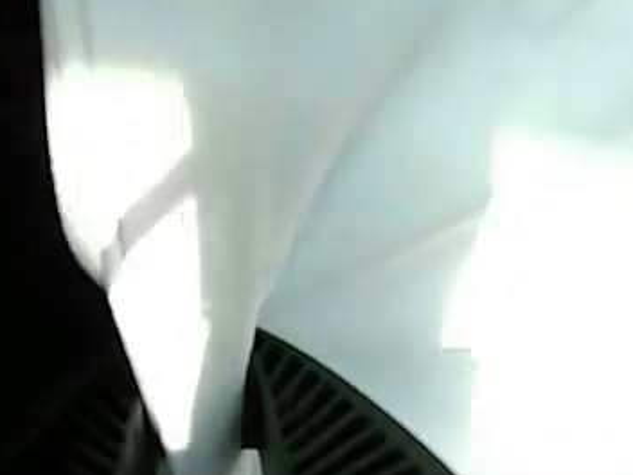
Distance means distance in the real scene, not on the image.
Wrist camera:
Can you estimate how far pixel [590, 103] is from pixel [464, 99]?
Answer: Best guess: 24 mm.
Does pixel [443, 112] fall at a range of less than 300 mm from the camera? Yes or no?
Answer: Yes
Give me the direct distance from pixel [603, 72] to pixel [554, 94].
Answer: Roughly 9 mm in a straight line.
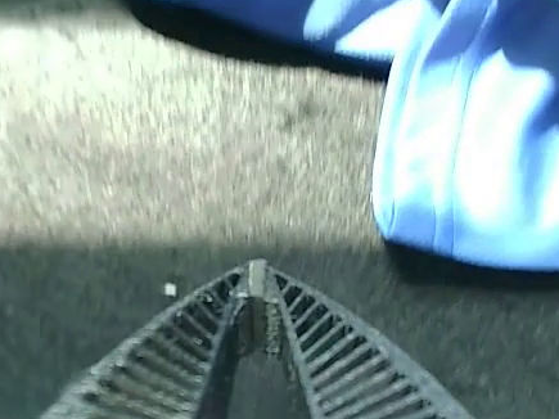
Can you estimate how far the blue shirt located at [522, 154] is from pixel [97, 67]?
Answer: Best guess: 129 mm.
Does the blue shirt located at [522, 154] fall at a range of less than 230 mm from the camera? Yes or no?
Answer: Yes
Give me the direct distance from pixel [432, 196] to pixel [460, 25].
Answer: Roughly 49 mm in a straight line.
